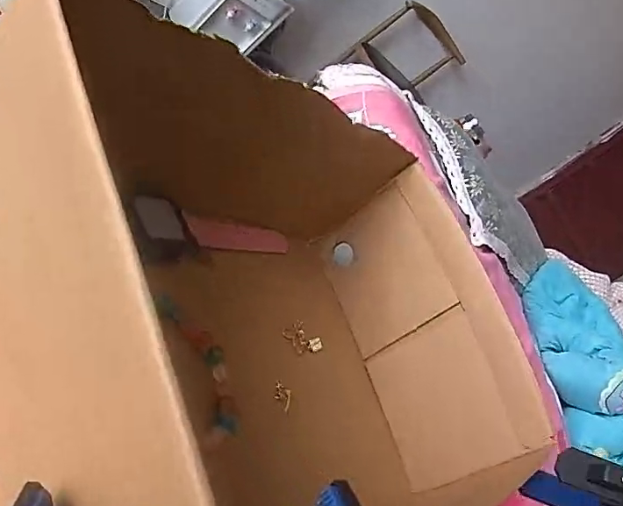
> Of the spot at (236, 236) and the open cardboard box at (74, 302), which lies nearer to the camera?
the open cardboard box
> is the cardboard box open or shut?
it's open.
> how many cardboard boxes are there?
there's one cardboard box.
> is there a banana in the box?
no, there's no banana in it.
